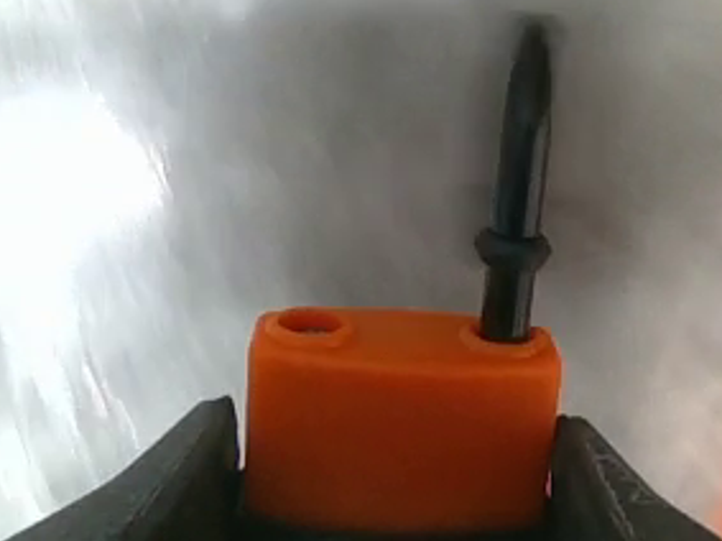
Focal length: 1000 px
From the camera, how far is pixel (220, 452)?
5.0 inches.
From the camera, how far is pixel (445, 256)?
7.2 inches.
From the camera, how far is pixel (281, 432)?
5.1 inches.
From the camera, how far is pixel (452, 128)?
6.8 inches.
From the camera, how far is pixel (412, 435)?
5.0 inches.
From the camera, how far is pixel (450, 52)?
6.6 inches.
